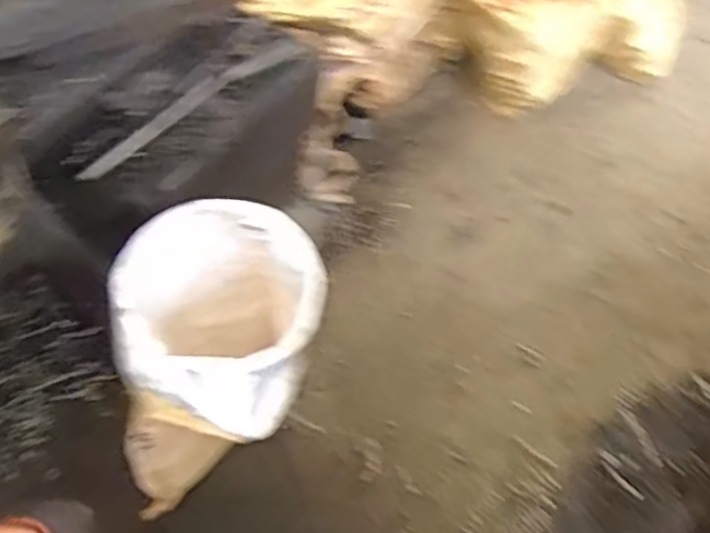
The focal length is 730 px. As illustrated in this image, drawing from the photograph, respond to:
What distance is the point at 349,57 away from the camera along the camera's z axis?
158.1 cm

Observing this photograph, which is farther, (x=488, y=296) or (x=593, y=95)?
(x=593, y=95)

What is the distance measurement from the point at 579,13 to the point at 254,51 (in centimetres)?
109.5

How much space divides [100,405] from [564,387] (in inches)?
40.12

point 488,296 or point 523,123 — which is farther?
point 523,123

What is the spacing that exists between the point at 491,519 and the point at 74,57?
1.14 meters

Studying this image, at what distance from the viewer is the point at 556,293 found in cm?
180.3

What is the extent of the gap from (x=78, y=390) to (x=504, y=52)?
1349 millimetres

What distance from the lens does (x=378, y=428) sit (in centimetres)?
153.9

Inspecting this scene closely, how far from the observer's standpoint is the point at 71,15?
96.2 cm

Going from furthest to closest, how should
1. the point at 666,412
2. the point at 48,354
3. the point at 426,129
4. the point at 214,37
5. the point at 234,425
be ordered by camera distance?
the point at 426,129 > the point at 666,412 > the point at 48,354 > the point at 214,37 > the point at 234,425

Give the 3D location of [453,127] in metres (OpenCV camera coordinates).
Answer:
(0.269, -0.389, 2.043)

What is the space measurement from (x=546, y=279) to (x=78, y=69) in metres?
1.23

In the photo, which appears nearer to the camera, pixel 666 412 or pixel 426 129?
pixel 666 412

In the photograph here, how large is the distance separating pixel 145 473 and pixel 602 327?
3.579ft

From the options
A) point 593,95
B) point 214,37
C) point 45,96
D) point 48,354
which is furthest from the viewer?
point 593,95

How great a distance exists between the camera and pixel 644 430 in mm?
1656

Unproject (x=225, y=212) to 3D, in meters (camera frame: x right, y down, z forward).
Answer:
(-0.211, -0.088, 1.165)

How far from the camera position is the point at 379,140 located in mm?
1883

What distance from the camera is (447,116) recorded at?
206.2cm

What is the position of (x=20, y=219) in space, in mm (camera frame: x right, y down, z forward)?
(-436, -60, 904)

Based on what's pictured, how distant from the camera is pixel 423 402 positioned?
1.56m

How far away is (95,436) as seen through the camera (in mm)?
1473
